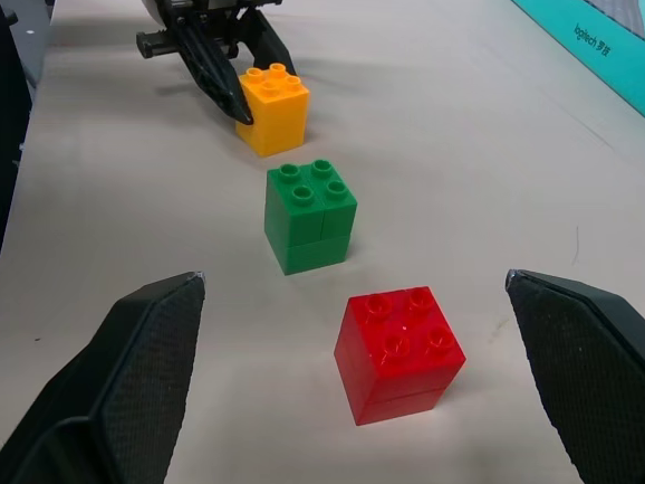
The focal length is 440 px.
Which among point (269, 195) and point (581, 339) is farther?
point (269, 195)

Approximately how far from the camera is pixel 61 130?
0.249 m

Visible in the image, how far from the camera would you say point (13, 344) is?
158 millimetres

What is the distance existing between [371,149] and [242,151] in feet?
0.254

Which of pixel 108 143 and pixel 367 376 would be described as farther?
pixel 108 143

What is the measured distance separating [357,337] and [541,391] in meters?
0.062

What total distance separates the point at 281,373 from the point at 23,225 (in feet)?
0.457

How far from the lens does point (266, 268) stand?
198 millimetres

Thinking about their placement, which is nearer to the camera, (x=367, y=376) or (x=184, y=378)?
(x=184, y=378)

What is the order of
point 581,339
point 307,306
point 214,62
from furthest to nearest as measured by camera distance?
1. point 214,62
2. point 307,306
3. point 581,339

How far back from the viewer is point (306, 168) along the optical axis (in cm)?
19.4

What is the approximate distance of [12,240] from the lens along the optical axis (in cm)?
19.1

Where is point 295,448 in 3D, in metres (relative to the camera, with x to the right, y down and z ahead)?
(-0.009, 0.067, 0.143)

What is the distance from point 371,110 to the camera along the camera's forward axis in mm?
300

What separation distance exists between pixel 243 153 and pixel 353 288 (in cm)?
10.8

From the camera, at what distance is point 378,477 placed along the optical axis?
14.0 centimetres

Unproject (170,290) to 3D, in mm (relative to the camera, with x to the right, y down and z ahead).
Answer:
(-29, 9, 82)

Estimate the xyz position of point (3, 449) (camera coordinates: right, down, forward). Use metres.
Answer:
(-0.039, 0.026, 0.053)

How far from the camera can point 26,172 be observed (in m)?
0.222

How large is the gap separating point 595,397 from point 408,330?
7.1 centimetres

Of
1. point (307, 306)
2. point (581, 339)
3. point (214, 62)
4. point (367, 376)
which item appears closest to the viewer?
point (581, 339)

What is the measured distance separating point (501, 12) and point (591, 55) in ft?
0.436

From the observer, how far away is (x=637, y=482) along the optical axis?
0.209 feet
